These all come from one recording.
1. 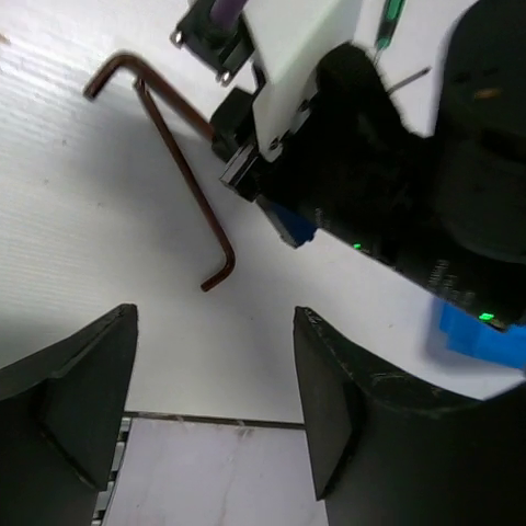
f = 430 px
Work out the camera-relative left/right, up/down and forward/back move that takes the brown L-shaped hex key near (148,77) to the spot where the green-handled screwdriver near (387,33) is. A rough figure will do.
Right: 18 cm, up: 7 cm, forward: 7 cm

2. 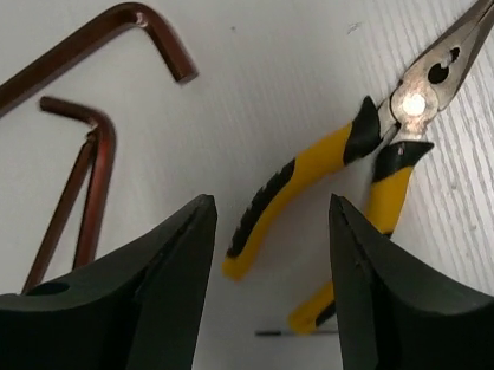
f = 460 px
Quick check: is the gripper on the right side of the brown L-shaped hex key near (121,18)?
Yes

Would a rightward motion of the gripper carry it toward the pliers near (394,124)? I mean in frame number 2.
Yes

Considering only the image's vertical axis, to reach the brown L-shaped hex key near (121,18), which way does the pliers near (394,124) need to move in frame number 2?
Up

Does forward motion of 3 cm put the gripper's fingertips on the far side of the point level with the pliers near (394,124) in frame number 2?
No

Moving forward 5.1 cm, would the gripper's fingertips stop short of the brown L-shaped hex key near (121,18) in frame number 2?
Yes

